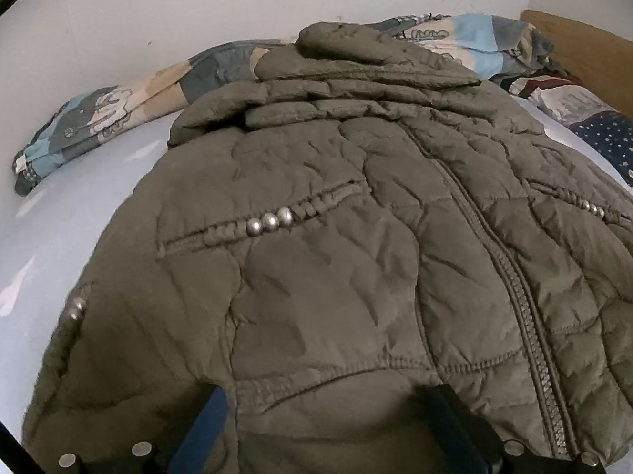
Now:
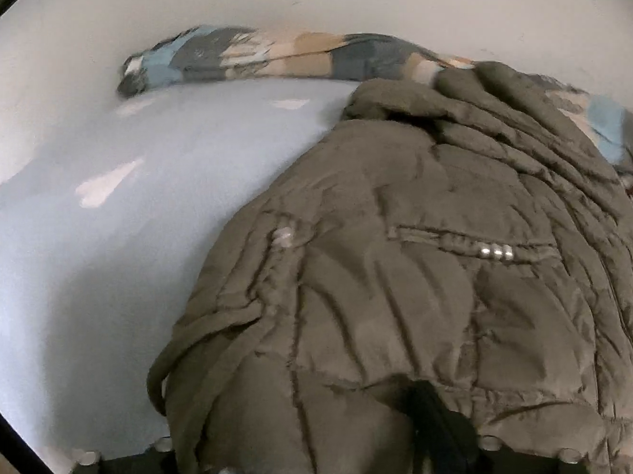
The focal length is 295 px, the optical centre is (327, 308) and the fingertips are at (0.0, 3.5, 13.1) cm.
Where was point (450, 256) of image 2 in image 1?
[216, 250]
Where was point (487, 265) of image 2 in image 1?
[256, 241]
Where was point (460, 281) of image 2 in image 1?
[222, 272]
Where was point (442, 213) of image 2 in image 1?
[209, 209]
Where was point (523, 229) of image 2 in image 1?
[309, 181]
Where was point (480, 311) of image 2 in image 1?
[241, 294]
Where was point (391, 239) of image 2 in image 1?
[159, 259]
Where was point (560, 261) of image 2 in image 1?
[369, 193]
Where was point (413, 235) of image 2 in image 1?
[179, 245]
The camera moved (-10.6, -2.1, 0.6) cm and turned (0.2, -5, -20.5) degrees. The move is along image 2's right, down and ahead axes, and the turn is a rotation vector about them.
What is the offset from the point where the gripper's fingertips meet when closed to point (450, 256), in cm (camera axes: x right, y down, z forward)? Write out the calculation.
Same point in image 1: (216, 250)
Lens distortion: too large to triangulate
Depth by eye: about 15.5 cm
Right of the camera: about 6.9 cm
Down from the camera: about -2.9 cm
From the fingertips = (right, down, depth) - fingertips = (6.9, -2.9, 15.5) - (0.0, 3.5, 13.1) = (6.9, -6.4, 2.4) cm
If I closed now, would that point be between the fingertips? no
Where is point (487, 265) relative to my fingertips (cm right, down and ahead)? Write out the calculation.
Same point in image 1: (256, 241)
Lens distortion: too large to triangulate
Depth by eye: about 15.6 cm
Right of the camera: about 9.5 cm
Down from the camera: about -2.6 cm
From the fingertips = (right, down, depth) - fingertips = (9.5, -2.6, 15.6) - (0.0, 3.5, 13.1) = (9.5, -6.1, 2.5) cm
If I closed now, would that point be between the fingertips? no
